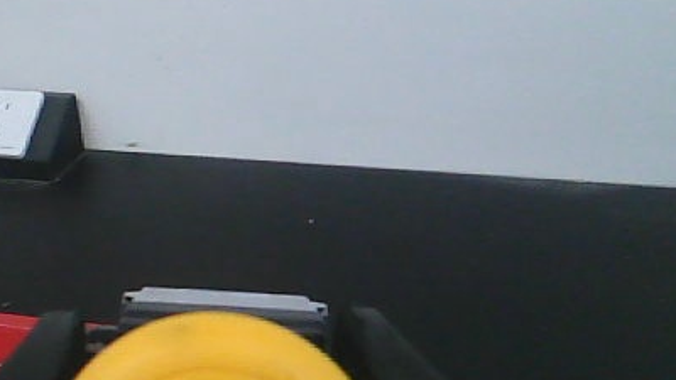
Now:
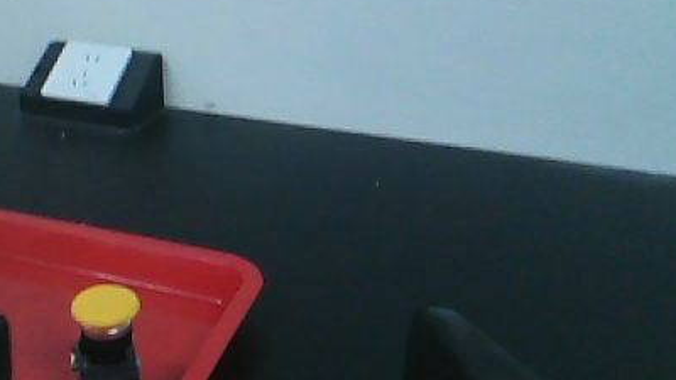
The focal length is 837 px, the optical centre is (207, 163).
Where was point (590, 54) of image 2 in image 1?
[511, 69]
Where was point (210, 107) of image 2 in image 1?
[132, 146]
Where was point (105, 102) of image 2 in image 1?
[20, 153]
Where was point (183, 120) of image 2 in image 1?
[104, 165]
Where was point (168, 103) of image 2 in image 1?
[86, 147]
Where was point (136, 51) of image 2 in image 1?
[47, 94]
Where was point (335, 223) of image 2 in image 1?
[272, 274]
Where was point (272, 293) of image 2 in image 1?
hidden
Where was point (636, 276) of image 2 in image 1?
[578, 304]
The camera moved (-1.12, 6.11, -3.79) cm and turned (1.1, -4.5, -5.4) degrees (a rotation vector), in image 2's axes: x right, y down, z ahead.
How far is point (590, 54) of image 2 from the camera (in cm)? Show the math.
In image 1: (511, 69)
Lens distortion: small
Corrected for the turn = (511, 69) rotated by (-1.1, 4.5, 5.4) degrees = (594, 115)
Shift in y = 115 - 54 = 61 px
Pixels from centre = 115 - 163 = -48 px
Depth = (focal length · move down - pixels from centre · move ahead) / shift = (837 · 6.11 - (-48) · (-3.79)) / 61 = (5114.07 - 181.92) / 61 = 4932.15 / 61 = 80.9 cm
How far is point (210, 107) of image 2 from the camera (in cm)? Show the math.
In image 1: (132, 146)
Lens distortion: small
Corrected for the turn = (132, 146) rotated by (-1.1, 4.5, 5.4) degrees = (199, 158)
Shift in y = 158 - 107 = 51 px
Pixels from centre = 158 - 163 = -5 px
Depth = (focal length · move down - pixels from centre · move ahead) / shift = (837 · 6.11 - (-5) · (-3.79)) / 51 = (5114.07 - 18.95) / 51 = 5095.12 / 51 = 99.9 cm
